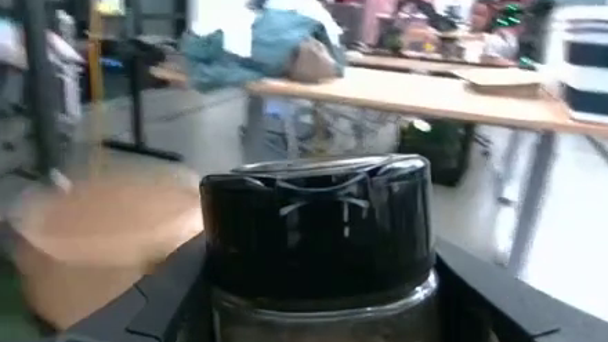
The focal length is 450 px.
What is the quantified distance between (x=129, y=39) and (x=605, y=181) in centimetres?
334.7

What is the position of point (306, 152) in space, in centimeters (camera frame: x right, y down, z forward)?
(0.9, -14.1, 341.7)

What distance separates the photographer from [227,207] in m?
0.076

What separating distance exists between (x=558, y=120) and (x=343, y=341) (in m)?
1.546

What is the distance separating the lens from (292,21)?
1.691m

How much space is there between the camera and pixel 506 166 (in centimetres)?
321.2

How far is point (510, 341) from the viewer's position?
65mm

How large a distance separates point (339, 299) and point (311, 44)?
5.513 feet

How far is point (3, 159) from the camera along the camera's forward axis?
2824 mm

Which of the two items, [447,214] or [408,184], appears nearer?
[408,184]

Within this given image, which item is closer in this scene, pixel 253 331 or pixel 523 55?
pixel 253 331

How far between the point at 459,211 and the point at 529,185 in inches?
37.99

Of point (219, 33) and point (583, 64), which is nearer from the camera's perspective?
point (583, 64)

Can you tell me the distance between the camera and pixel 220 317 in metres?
0.081

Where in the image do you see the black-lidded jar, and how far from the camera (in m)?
(322, 282), 0.073 m

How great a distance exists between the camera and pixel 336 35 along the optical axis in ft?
6.151

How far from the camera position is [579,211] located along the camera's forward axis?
2765mm

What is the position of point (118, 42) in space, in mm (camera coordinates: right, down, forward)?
(-1029, -714, 2405)
